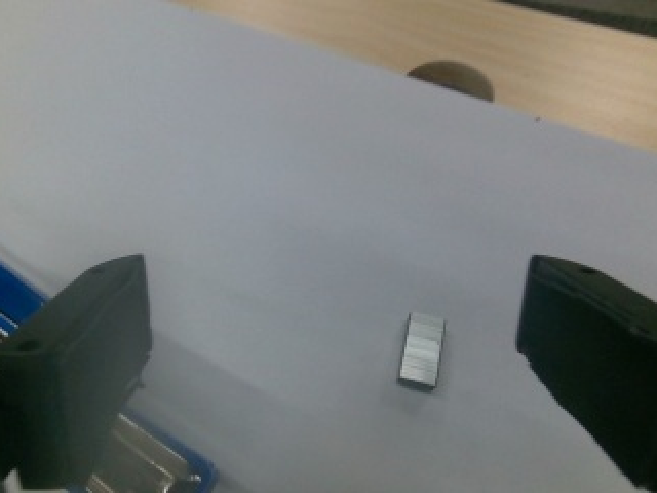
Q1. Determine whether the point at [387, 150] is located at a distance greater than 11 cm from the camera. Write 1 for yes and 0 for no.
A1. 1

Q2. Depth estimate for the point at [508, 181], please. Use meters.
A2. 0.195 m

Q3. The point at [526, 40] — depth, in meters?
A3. 0.263 m

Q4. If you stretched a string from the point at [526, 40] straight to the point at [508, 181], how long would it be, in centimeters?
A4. 12.0 cm

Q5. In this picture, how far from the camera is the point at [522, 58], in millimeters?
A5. 256 mm

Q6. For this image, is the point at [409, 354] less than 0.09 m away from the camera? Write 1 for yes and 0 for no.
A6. 0

